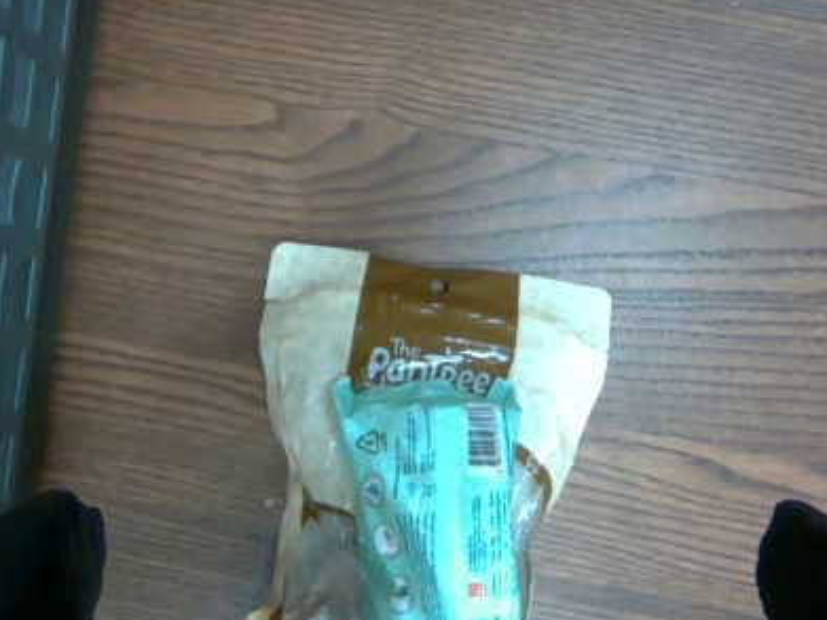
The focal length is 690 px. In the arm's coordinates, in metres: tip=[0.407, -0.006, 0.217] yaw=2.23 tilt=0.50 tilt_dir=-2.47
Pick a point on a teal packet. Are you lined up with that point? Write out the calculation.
Teal packet: at (428, 432)
Spot straight below the gripper: (423, 392)
Error right in the picture ~ 0.002 m
Error up in the picture ~ -0.015 m
Picture right, in the arm's axes = (cos(yaw), sin(yaw)) = (cos(2.23), sin(2.23)) = (-0.612, 0.790)
Picture up, in the arm's axes = (-sin(yaw), cos(yaw)) = (-0.790, -0.612)
Move = error right * picture right + error up * picture up = 0.002 * (-0.612, 0.790) + (-0.015) * (-0.790, -0.612) = (0.011, 0.011) m
Target = tip + move = (0.407, -0.006) + (0.011, 0.011) = (0.418, 0.005) m
Length of the move = sqrt(0.011**2 + 0.011**2) = 0.016 m
Lined up (within 0.02 m)? 0.016 < 0.02, so yes
